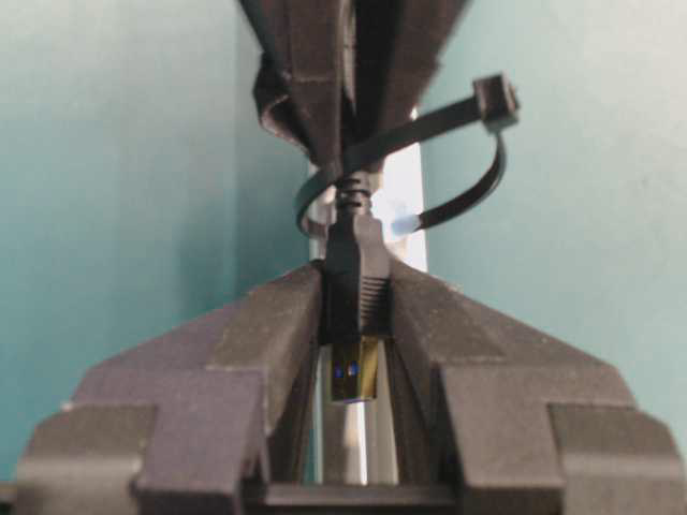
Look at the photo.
What is the Euclidean distance between the surface at (84,19) and the surface at (530,308), in inches?
Answer: About 6.6 inches.
I'd like to know the distance between the surface at (584,445) and the surface at (637,446). Give it in inches.
Answer: About 0.2 inches, straight-line.
How far from the camera would you say the surface at (84,19) is, in inches?
Answer: It's 8.5 inches away.
Quick sanity check: the surface at (637,446) more than 1 inch out from the camera?
Answer: Yes
Judging from the image, how far is the surface at (584,151) from the surface at (568,123), in inches?
Answer: It's about 0.4 inches.
Okay, the surface at (568,123) versus the surface at (584,445): which one's closer to the camera?
Answer: The surface at (584,445) is closest.
Need to know the nearer one: the surface at (511,362) or the surface at (584,151).
Answer: I'd say the surface at (511,362).
How far is the surface at (530,308) from me, looking through this camera, in inches?
Answer: It's 8.2 inches away.
